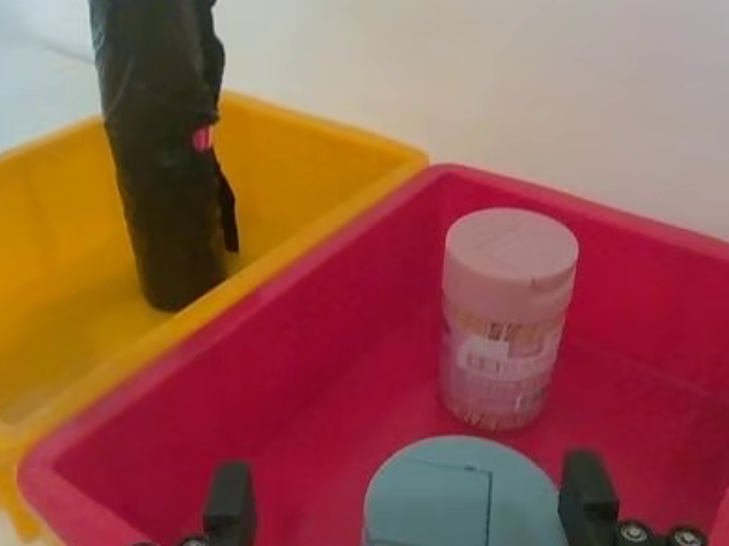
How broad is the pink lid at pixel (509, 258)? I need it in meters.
0.045
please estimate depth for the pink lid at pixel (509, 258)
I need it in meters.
0.266
